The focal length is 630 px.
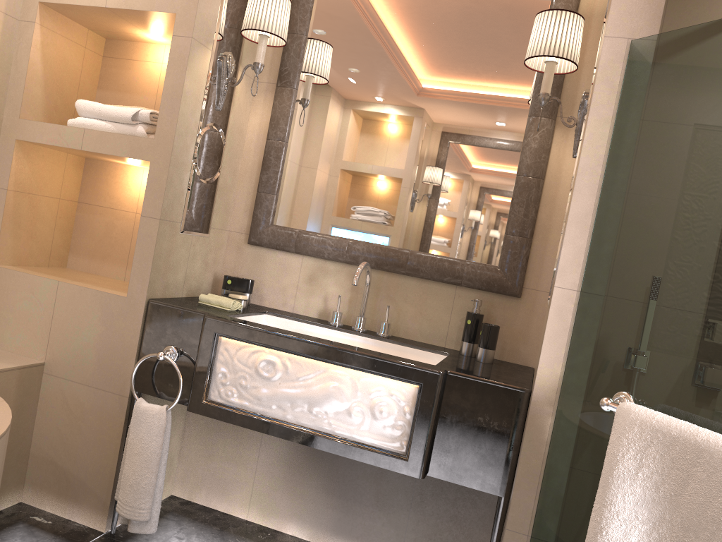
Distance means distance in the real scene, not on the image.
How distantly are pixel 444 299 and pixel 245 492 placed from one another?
1125mm

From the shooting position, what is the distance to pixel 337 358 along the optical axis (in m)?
1.95

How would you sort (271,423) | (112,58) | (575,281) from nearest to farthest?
(575,281) → (271,423) → (112,58)

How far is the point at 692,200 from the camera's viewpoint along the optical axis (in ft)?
12.5

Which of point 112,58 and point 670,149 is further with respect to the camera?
point 670,149

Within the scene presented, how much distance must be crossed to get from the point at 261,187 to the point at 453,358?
3.50ft

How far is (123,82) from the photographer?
2.68 meters

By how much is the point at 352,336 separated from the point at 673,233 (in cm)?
245

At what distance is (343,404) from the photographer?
77.2 inches

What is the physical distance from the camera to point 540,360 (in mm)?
1585

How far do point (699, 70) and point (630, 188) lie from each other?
0.85 m

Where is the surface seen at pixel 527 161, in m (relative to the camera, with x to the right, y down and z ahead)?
(0.61, -0.40, 2.29)

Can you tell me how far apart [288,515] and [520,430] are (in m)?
1.11

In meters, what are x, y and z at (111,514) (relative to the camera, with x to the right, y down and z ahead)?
(-0.90, 0.87, 2.24)

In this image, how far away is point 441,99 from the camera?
2.40 metres

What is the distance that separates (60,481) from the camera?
7.51ft

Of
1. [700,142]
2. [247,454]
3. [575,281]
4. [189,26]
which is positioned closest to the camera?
[575,281]

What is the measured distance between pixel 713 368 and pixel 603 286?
0.78 metres

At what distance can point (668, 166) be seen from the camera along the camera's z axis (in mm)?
3864

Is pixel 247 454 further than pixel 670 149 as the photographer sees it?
No

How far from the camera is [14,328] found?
236 cm

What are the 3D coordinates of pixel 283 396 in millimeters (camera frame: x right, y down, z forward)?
(-249, 406, 2018)

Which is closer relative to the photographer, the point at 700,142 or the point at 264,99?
the point at 264,99
